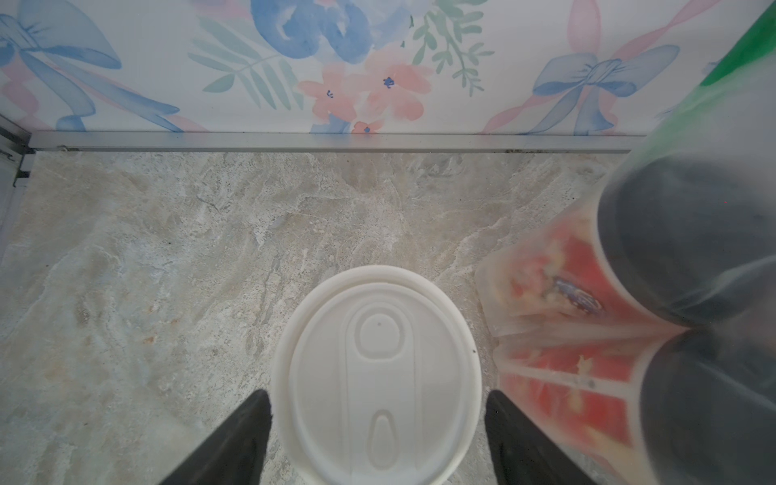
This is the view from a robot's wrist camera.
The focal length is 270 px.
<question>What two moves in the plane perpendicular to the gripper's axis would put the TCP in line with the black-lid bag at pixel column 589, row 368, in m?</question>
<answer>right: 0.123 m, down: 0.046 m</answer>
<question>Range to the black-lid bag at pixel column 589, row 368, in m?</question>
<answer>around 0.162 m</answer>
